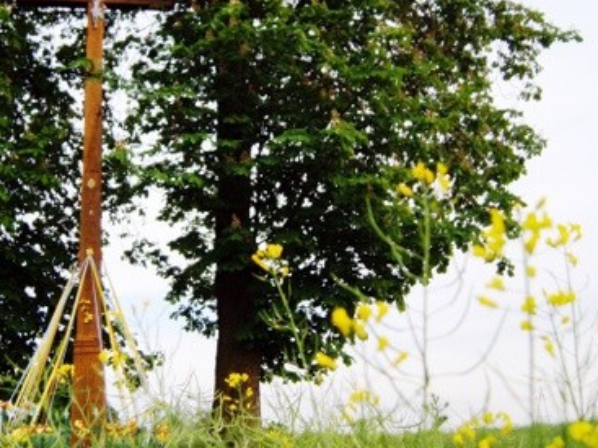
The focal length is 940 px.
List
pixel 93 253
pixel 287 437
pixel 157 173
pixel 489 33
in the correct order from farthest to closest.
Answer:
pixel 489 33
pixel 157 173
pixel 93 253
pixel 287 437

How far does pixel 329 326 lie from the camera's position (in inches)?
505

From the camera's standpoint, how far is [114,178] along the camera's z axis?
42.7 feet

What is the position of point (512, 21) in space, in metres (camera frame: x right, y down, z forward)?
(3.28, -3.12, 14.70)

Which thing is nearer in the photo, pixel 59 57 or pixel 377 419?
pixel 377 419

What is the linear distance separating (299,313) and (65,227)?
11.8 ft

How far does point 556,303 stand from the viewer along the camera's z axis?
2888mm

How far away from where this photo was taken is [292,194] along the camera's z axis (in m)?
13.4

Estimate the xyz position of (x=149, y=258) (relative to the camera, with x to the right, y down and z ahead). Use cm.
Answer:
(-229, 52, 1431)

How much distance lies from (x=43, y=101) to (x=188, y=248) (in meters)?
2.92

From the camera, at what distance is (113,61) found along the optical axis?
14518 mm

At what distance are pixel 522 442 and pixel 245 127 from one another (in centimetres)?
849

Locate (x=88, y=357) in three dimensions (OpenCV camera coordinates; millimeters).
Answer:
(-2054, 1306, 9177)

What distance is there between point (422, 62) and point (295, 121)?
204 cm

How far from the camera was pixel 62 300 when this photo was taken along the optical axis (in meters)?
9.11

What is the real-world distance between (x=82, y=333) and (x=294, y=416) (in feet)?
15.5

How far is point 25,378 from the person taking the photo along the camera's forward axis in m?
6.84

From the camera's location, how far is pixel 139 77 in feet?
44.8

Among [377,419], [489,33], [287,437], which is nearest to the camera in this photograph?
[377,419]

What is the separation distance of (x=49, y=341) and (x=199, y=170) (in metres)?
4.61

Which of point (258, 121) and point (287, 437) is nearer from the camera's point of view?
point (287, 437)

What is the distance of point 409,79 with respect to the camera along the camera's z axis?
1351 cm

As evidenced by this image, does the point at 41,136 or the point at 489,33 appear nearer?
the point at 41,136
